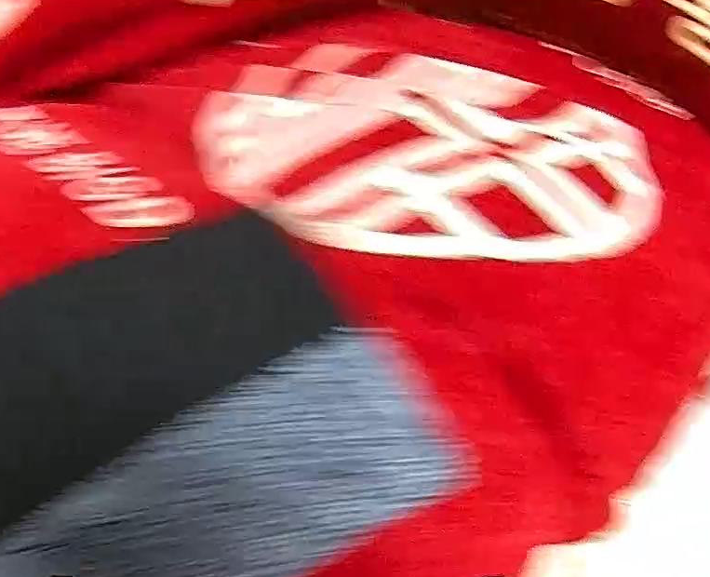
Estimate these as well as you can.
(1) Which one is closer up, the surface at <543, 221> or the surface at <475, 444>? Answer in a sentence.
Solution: In this photo, of the surface at <543, 221> and the surface at <475, 444>, the one closer to the camera is the surface at <475, 444>.
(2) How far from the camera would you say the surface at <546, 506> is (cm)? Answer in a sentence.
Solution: The surface at <546, 506> appears at a camera distance of 21.2 centimetres.
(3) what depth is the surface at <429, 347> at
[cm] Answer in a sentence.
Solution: The distance from the camera to the surface at <429, 347> is 23.5 centimetres.
